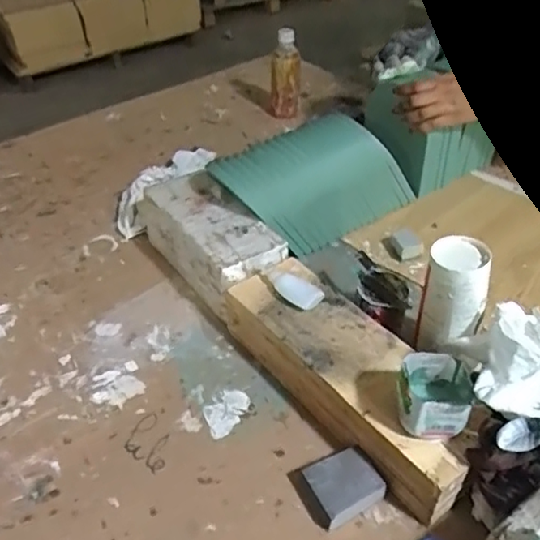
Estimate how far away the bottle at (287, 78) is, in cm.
112.3
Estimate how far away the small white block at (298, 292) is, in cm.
69.6
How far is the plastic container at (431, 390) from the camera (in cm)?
55.2
